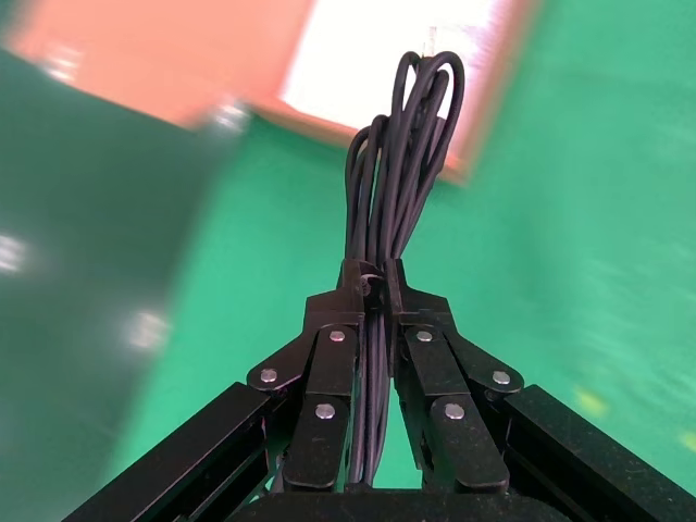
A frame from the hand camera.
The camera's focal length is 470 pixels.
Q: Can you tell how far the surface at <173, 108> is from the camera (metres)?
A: Approx. 0.417 m
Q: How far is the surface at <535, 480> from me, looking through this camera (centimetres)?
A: Approx. 9.4 cm
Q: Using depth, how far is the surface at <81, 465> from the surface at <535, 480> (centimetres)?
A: Approx. 45.6 cm
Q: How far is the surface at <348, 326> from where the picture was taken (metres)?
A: Approx. 0.126 m
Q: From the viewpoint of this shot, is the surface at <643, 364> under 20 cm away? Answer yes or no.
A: No
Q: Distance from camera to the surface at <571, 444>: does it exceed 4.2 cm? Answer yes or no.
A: Yes
